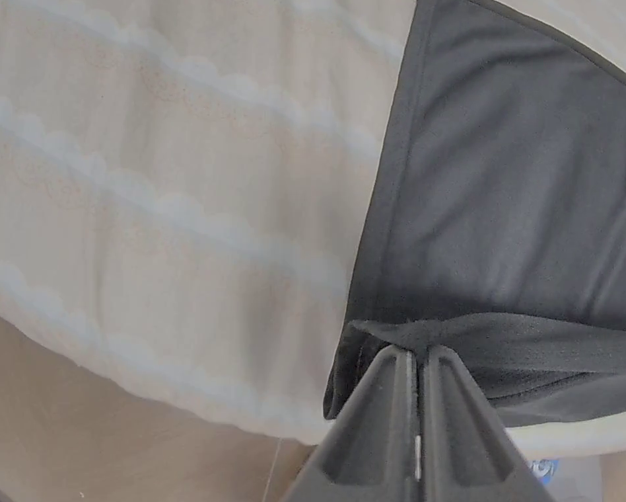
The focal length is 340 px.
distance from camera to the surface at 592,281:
19.8 centimetres
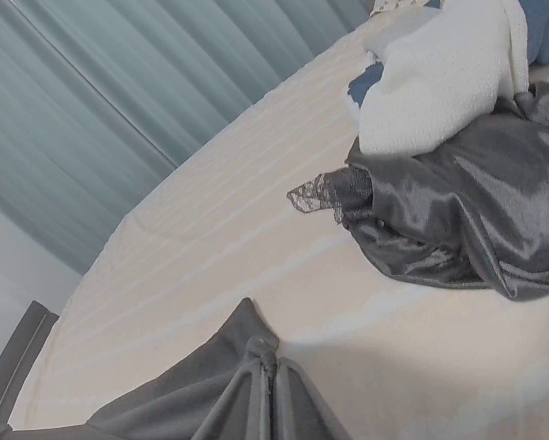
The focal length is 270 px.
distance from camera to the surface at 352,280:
18.3 centimetres
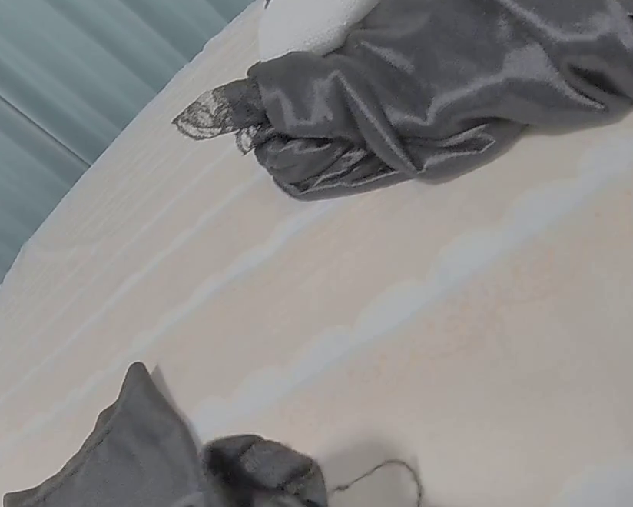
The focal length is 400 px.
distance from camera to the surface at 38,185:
147.0 centimetres
